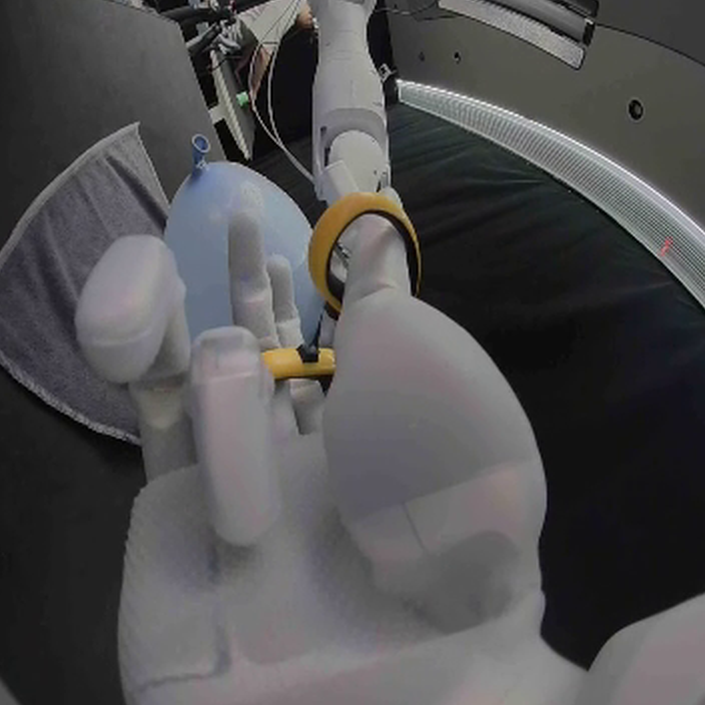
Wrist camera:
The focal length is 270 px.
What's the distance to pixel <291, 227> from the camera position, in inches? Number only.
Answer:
9.2
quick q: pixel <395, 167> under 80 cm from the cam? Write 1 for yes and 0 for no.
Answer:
0
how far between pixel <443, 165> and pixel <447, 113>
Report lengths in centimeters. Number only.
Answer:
75.9
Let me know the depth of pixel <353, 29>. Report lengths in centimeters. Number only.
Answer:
27.3
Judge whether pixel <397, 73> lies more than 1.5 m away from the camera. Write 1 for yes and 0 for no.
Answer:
1
